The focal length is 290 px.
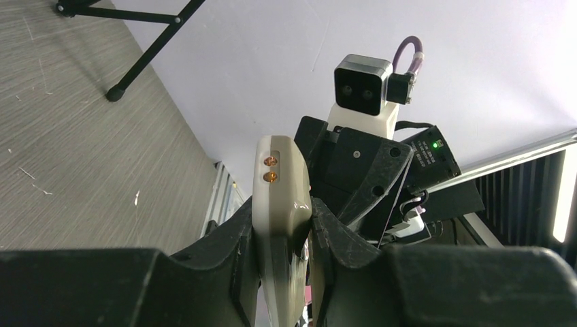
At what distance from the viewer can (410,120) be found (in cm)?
74.6

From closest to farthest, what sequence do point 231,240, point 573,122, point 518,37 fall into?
1. point 231,240
2. point 518,37
3. point 573,122

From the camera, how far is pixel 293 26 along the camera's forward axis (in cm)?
61.2

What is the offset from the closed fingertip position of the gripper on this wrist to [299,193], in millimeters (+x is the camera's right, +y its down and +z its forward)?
(7, -8, -42)

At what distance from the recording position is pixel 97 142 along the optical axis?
38.7 cm

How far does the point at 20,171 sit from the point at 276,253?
1.019 ft

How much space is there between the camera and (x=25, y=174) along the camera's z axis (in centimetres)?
28.4

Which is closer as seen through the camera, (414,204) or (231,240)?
(231,240)

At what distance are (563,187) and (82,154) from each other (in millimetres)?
3054

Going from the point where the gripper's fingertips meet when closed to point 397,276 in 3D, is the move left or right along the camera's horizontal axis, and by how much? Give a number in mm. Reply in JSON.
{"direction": "right", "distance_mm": 16}

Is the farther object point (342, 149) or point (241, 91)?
point (241, 91)

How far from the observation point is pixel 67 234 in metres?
0.304

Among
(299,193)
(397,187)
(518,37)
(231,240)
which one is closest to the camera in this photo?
(231,240)

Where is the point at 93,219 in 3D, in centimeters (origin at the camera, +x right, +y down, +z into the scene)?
(-22.8, 6.5, 34.1)

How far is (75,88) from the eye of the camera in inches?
15.03

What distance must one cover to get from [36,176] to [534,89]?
980mm

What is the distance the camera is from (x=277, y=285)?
0.382 feet

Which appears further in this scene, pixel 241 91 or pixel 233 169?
pixel 233 169

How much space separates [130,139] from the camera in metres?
0.456

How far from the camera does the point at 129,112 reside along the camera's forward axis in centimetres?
47.8

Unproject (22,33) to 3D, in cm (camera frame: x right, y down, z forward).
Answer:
(-30.7, -15.1, 33.7)

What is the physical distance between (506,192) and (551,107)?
8.634ft

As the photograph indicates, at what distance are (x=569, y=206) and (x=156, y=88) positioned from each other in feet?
9.491

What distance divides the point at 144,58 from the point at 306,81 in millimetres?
361

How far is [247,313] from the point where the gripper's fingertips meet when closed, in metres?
0.065

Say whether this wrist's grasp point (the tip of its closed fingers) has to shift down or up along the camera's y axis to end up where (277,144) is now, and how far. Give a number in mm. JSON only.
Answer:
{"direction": "up", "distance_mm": 26}

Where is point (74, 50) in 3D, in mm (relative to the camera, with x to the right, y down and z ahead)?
(-297, -159, 404)
